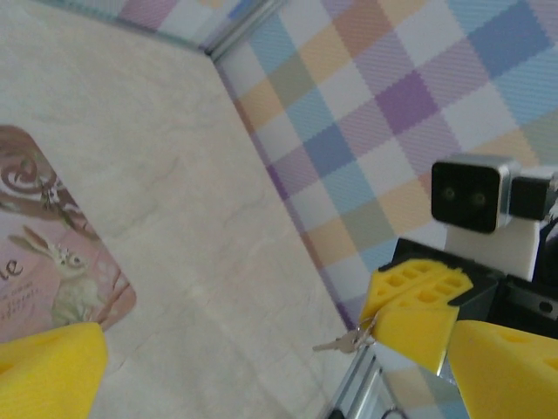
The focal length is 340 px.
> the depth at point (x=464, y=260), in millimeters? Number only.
200
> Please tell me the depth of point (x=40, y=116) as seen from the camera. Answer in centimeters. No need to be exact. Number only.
38
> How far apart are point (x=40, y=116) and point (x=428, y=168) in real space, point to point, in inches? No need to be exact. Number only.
24
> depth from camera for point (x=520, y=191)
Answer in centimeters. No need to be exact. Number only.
18
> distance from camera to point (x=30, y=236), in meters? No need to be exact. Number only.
0.24
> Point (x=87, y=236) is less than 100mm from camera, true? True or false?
False.
